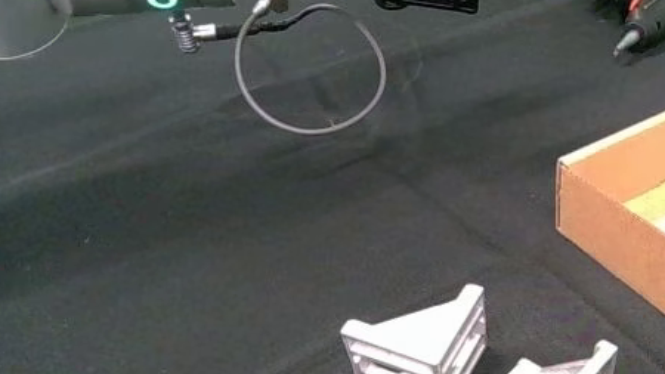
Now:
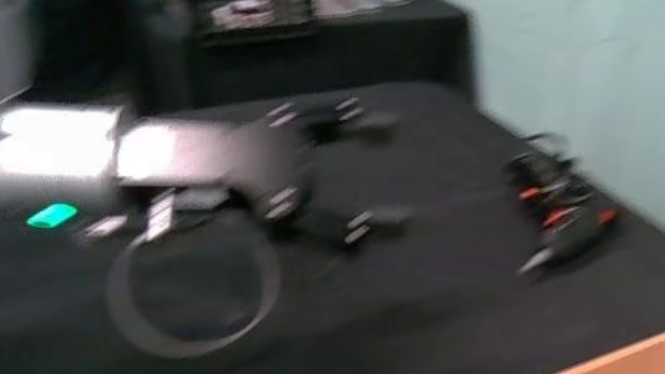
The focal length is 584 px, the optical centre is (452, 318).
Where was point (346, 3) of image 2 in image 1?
out of view
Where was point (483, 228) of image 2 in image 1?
[560, 29]
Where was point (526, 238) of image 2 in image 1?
[607, 31]
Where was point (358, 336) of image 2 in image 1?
[464, 125]
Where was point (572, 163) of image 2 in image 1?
out of view
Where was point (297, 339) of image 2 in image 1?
[404, 136]
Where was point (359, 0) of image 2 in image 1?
out of view
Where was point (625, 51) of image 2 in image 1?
out of view
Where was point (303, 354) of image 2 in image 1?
[415, 145]
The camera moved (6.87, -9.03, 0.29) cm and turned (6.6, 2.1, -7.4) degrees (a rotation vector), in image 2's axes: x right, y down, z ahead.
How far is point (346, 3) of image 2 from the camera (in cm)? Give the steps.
Same point in image 1: out of view, so can't triangulate
Depth by eye ≈ 105.5 cm
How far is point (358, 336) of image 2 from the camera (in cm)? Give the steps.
Same point in image 1: (464, 125)
Lens distortion: small
Without the rotation = (464, 125) rotated by (-6.6, -2.1, 7.4) degrees = (462, 199)
Parallax in y = 199 − 336 = -137 px
Pixels from centre = 199 − 318 = -119 px
Depth = (focal length × move down − pixels from centre × move ahead) ÷ parallax = (584 × (-9.03) − (-119) × 0.29) ÷ (-137) = (-5273.52 − (-34.51)) ÷ (-137) = -5239.01 ÷ (-137) = 38.2 cm
